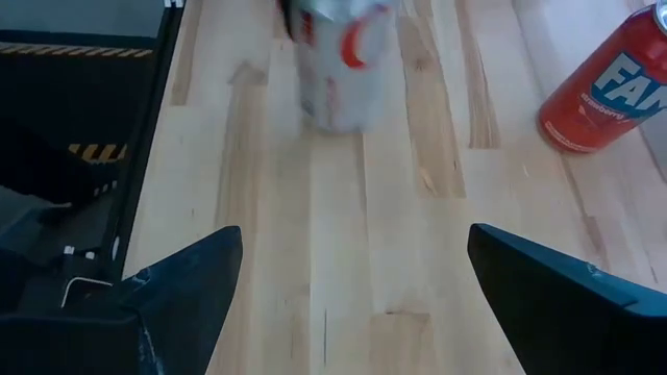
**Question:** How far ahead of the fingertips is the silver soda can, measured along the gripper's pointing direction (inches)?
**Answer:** Approx. 5.3 in.

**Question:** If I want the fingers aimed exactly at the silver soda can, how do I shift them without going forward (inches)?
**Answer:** Needs 0.2 in left and 3.0 in up to point at the silver soda can.

